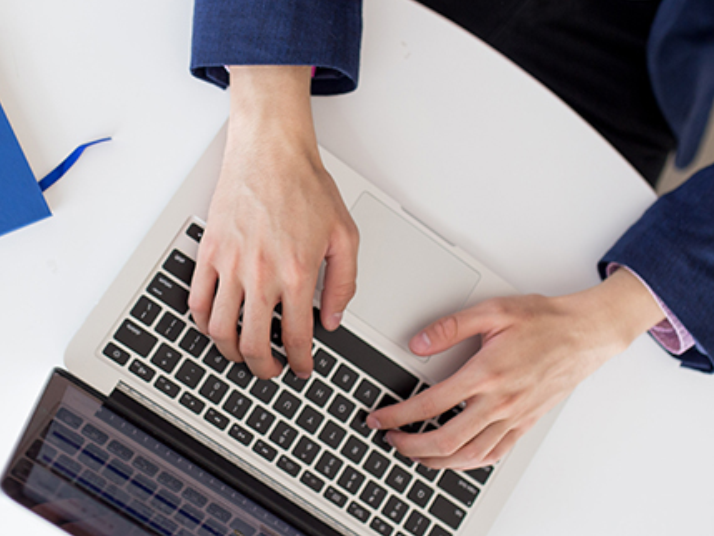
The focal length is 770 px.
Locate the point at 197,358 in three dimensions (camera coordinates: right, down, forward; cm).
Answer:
(-13, 8, 64)

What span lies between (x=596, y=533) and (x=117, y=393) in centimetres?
45

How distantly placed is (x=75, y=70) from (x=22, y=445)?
324 millimetres

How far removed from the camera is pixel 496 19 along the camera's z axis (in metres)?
0.94

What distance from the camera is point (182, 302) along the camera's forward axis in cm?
64

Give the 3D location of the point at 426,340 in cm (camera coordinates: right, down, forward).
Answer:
(6, 6, 68)

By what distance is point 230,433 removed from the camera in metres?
0.64

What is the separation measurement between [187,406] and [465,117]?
37 cm

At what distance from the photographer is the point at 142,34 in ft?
2.20

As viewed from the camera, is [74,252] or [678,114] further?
[678,114]

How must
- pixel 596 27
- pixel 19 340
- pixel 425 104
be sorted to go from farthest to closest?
pixel 596 27
pixel 425 104
pixel 19 340

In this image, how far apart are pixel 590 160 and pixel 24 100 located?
0.53m

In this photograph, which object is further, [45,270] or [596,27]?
[596,27]

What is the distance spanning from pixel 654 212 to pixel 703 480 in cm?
25

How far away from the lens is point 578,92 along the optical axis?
3.16 feet

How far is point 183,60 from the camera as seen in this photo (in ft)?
2.24

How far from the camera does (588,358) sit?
749 millimetres

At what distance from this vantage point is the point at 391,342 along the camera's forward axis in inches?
27.4

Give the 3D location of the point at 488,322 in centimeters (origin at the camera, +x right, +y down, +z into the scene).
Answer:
(11, 5, 70)

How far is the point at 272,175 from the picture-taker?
649 mm

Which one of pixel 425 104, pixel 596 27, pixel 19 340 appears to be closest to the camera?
pixel 19 340

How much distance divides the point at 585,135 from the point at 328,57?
0.27 metres
